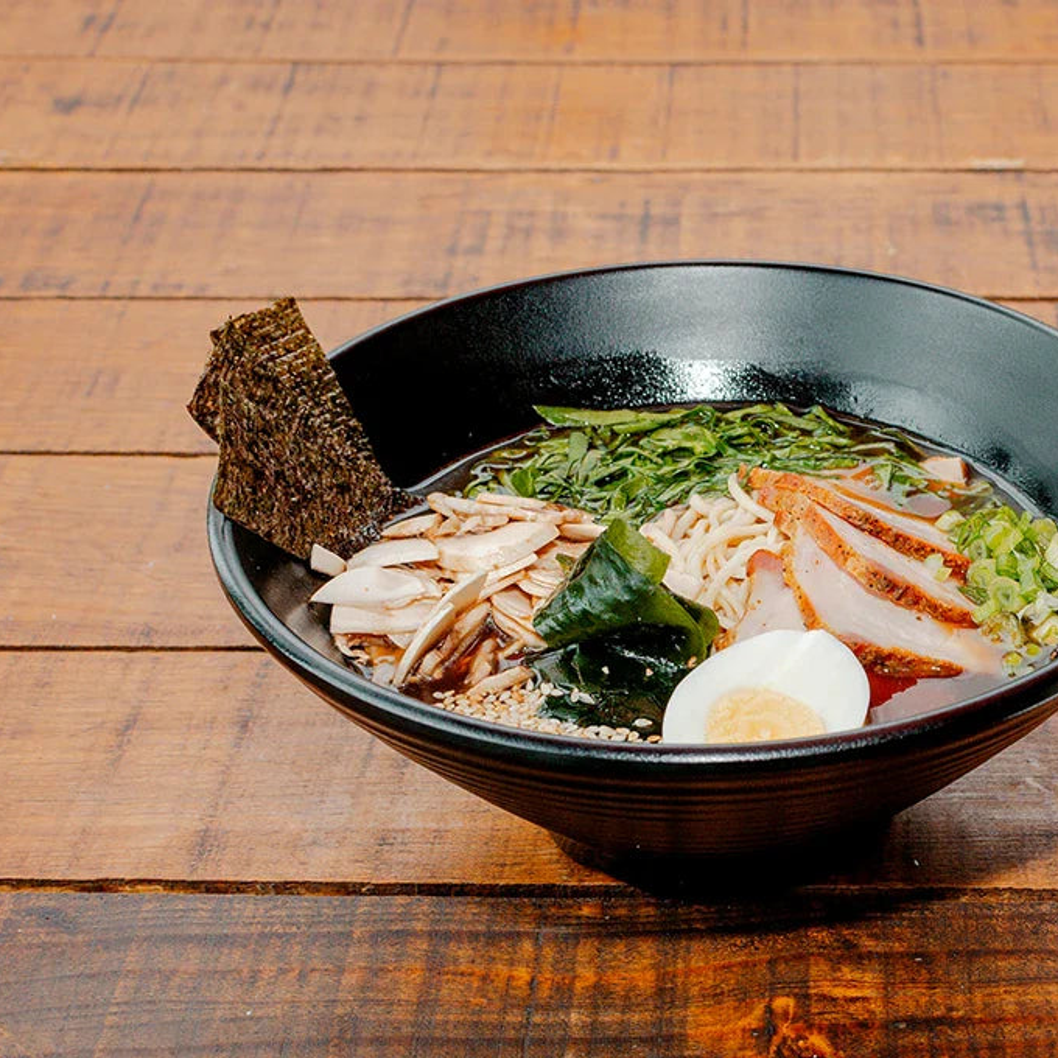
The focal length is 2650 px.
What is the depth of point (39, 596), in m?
0.676
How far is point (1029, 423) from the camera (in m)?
0.636
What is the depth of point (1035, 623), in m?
0.595
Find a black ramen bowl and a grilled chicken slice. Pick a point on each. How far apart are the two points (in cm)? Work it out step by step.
Black ramen bowl: pixel (791, 361), depth ≈ 66.1 cm
Grilled chicken slice: pixel (859, 514), depth ≈ 61.3 cm
Offset across the image ≈ 4.4 cm
Depth offset = 66.1 − 61.3 = 4.8 cm
Total distance = √(offset across the image² + depth offset²) = √(4.4² + 4.8²) = 6.5 cm
